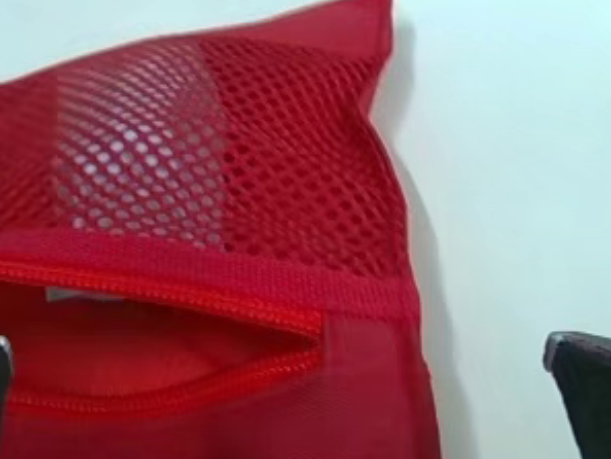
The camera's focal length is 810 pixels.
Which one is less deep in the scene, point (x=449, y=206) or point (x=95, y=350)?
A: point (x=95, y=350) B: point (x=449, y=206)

A: point (x=95, y=350)

